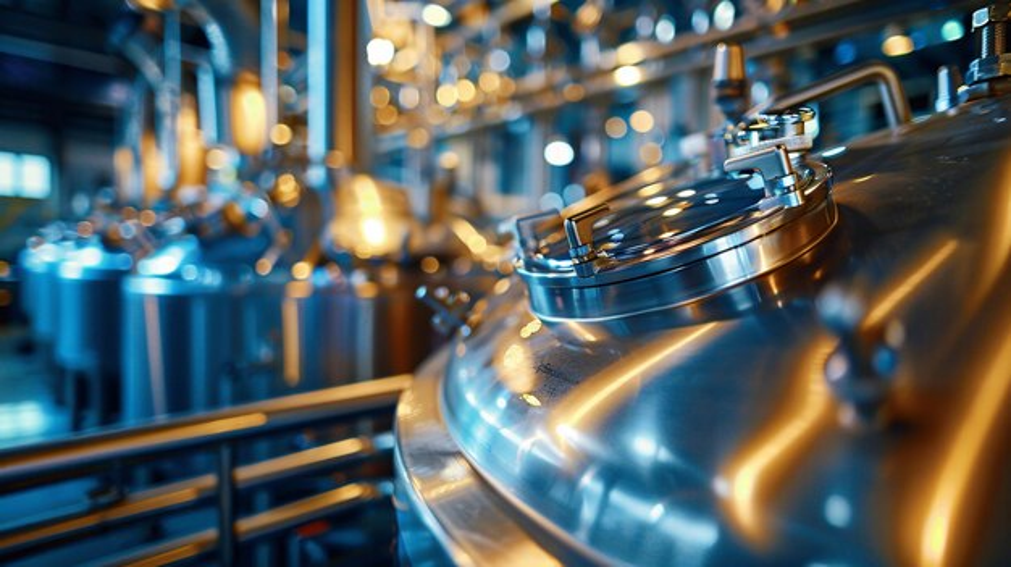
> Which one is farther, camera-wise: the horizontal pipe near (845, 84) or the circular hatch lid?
For the horizontal pipe near (845, 84) versus the circular hatch lid, the deeper object is the horizontal pipe.
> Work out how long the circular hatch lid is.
In the real world, the longest dimension of the circular hatch lid is about 411 mm.
